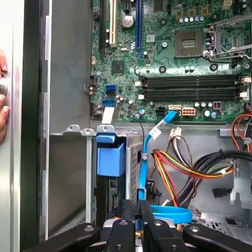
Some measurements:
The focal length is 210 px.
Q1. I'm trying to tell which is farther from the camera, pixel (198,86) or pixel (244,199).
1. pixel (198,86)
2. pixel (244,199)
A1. 1

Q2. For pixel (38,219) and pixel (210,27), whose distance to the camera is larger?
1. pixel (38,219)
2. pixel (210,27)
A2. 2

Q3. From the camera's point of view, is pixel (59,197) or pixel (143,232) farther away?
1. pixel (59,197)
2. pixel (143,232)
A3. 1

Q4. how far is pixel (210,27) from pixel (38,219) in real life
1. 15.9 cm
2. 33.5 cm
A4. 2

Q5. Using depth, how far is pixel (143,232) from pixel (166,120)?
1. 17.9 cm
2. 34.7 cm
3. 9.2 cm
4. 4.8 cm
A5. 1

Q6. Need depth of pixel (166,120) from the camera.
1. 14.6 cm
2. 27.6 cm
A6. 2

